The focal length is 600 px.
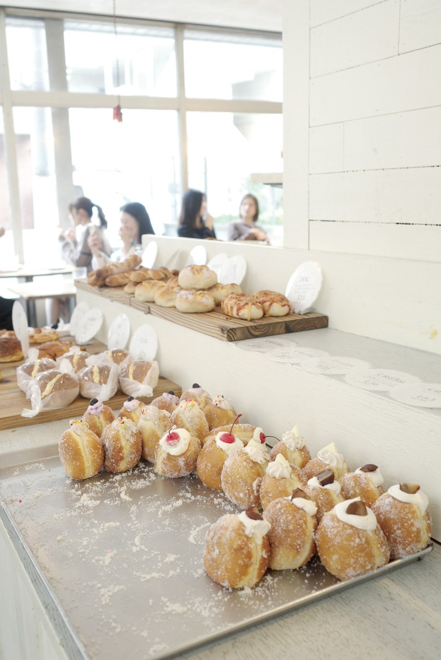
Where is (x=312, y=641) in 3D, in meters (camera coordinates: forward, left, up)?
(0.79, -0.12, -0.41)

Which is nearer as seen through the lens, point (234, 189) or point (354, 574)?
point (354, 574)

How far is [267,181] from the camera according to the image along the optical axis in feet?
6.94

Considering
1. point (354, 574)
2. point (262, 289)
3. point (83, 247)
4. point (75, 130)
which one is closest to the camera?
point (354, 574)

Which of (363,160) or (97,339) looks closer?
(363,160)

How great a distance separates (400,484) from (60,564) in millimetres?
557

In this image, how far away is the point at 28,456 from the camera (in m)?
1.36

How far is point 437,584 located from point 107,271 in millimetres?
1887

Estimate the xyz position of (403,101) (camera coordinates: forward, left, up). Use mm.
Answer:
(1505, -455, 570)

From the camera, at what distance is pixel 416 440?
3.32 ft

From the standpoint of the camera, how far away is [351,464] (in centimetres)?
116

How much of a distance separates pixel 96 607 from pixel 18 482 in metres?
0.48

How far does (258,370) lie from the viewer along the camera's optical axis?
4.69 feet

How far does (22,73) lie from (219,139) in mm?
2281

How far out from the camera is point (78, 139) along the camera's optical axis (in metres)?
6.23

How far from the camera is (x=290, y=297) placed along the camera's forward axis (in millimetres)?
1757

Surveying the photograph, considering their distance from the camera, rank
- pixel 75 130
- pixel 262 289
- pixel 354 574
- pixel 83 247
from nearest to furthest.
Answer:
pixel 354 574 → pixel 262 289 → pixel 83 247 → pixel 75 130

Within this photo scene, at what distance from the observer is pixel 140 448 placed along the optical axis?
1289 mm

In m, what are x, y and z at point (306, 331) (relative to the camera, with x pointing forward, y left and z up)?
(1.67, -0.24, 0.00)

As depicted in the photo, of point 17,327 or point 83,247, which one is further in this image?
point 83,247

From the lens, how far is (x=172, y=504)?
1.14 m

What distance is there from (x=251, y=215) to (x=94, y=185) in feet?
5.86

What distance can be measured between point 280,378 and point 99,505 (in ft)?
1.58
